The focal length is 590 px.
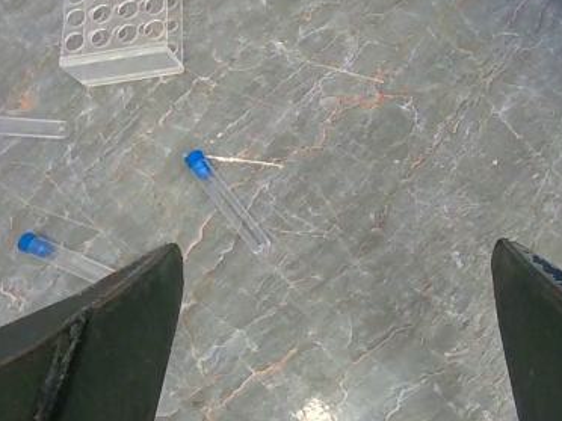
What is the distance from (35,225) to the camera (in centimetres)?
42.4

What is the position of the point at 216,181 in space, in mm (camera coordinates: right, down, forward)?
(-42, -19, 400)

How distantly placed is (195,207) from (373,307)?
0.135m

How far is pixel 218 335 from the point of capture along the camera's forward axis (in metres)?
0.378

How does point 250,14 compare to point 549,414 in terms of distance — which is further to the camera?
point 250,14

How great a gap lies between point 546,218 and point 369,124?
127 millimetres

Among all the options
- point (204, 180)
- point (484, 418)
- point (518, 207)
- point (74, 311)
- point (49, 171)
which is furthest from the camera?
point (49, 171)

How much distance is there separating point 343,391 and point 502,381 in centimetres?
9.3

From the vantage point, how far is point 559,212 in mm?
349

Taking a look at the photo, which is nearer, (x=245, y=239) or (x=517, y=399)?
(x=517, y=399)

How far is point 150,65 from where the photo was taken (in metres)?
0.418

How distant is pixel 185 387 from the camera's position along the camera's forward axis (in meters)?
0.376

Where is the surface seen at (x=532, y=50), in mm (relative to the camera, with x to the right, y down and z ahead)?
(168, -107, 376)

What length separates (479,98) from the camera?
37.7 centimetres

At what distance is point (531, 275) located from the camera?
0.379 feet

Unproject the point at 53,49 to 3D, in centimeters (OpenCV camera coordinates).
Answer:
(-16.9, -12.1, 45.6)

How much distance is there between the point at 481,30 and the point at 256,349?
0.844 ft

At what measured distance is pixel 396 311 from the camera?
35.8cm

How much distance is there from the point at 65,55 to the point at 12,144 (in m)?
0.081

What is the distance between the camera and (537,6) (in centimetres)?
38.2

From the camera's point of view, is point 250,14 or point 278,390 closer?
point 278,390

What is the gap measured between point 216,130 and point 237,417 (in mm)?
186

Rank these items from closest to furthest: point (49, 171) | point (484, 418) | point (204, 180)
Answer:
1. point (484, 418)
2. point (204, 180)
3. point (49, 171)
